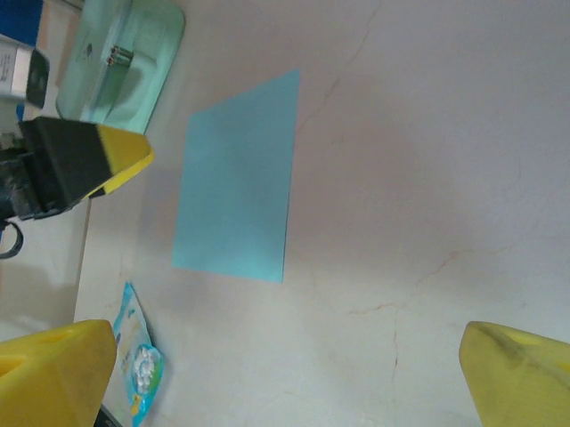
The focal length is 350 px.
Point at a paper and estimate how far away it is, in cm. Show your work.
Position in the image: (238, 155)
Endpoints: (227, 274), (242, 94)
Size in pixels = sqrt((242 - 227)^2 + (274 - 94)^2) = 181 px
Physical size: about 19.3 cm
Depth = focal length * physical size / size in pixels = 350 * 19.3 / 181 = 37.3 cm
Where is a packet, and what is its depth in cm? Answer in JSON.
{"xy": [141, 360], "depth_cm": 41.7}
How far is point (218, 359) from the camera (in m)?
0.343
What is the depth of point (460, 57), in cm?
21.7
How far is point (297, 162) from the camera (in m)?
0.305
